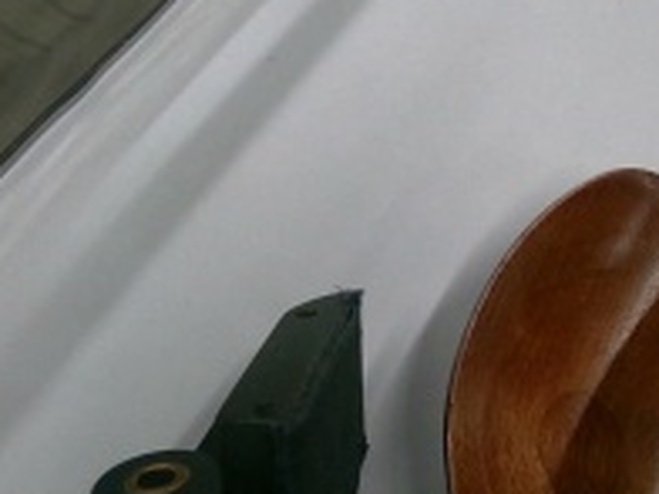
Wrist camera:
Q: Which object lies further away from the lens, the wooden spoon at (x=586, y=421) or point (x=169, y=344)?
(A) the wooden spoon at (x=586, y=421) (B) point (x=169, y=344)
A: (B)
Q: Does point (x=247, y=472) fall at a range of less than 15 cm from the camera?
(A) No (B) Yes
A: (B)
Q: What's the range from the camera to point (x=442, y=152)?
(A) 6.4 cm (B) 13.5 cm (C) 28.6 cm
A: (B)
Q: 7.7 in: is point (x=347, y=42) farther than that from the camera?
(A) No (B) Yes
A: (A)
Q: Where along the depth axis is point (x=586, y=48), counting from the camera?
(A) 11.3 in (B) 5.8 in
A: (B)
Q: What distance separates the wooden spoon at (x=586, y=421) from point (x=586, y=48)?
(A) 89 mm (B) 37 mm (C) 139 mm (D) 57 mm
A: (A)
